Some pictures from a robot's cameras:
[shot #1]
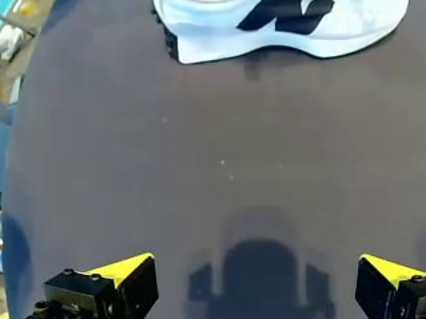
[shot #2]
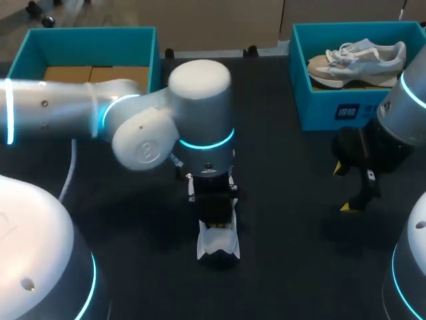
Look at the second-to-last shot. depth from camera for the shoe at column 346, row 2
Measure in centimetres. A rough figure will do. 23 cm
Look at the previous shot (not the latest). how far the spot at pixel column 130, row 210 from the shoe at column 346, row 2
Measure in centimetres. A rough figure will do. 30 cm
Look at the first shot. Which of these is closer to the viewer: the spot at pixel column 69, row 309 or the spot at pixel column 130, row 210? the spot at pixel column 69, row 309
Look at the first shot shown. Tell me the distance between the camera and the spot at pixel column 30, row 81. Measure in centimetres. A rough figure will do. 35 cm
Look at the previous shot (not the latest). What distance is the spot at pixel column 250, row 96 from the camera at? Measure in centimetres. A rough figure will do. 28 cm
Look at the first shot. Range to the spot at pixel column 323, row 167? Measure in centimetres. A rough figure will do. 25 cm
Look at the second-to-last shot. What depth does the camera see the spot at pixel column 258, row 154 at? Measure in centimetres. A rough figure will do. 27 cm
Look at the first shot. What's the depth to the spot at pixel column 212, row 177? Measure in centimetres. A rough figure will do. 27 cm
